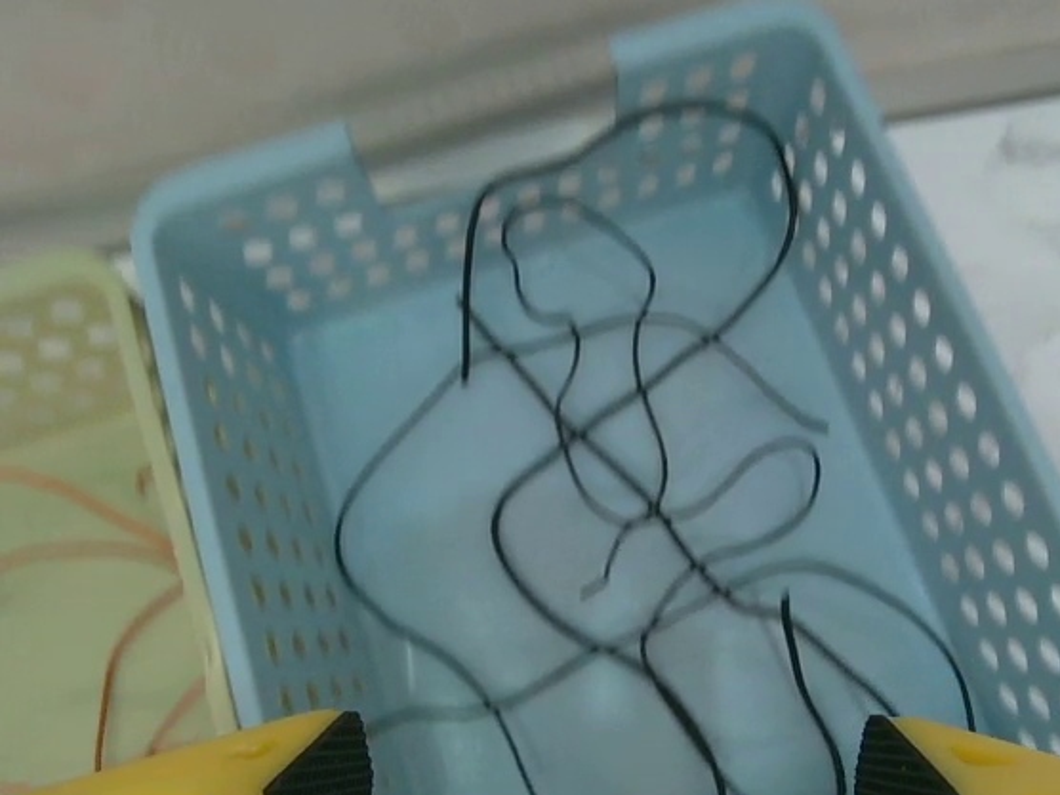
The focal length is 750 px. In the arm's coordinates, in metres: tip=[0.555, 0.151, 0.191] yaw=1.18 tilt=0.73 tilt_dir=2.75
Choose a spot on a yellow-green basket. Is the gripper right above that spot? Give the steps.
Yellow-green basket: at (82, 428)
Where the gripper would land: (615, 703)
Offset right in the image ≈ -0.193 m
Offset up in the image ≈ 0.095 m
Image right, in the arm's axes = (cos(yaw), sin(yaw)) = (cos(1.18), sin(1.18)) = (0.381, 0.925)
Image up, in the arm's axes = (-sin(yaw), cos(yaw)) = (-0.925, 0.381)
Move = offset right × image right + offset up × image up = -0.193 × (0.381, 0.925) + 0.095 × (-0.925, 0.381) = (-0.161, -0.142) m
Target = tip + move = (0.555, 0.151) + (-0.161, -0.142) = (0.394, 0.009) m
Distance to move = √((-0.161)² + (-0.142)²) = 0.215 m
Lined up (within 0.02 m)? 0.215 ≥ 0.02, so no
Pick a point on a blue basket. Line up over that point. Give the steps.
Blue basket: at (307, 323)
Where the gripper would land: (615, 703)
Offset right in the image ≈ -0.112 m
Offset up in the image ≈ 0.133 m
Image right, in the arm's axes = (cos(yaw), sin(yaw)) = (cos(1.18), sin(1.18)) = (0.381, 0.925)
Image up, in the arm's axes = (-sin(yaw), cos(yaw)) = (-0.925, 0.381)
Move = offset right × image right + offset up × image up = -0.112 × (0.381, 0.925) + 0.133 × (-0.925, 0.381) = (-0.166, -0.053) m
Target = tip + move = (0.555, 0.151) + (-0.166, -0.053) = (0.389, 0.098) m
Distance to move = √((-0.166)² + (-0.053)²) = 0.174 m
Lined up before the move (within 0.02 m)? 0.174 ≥ 0.02, so no
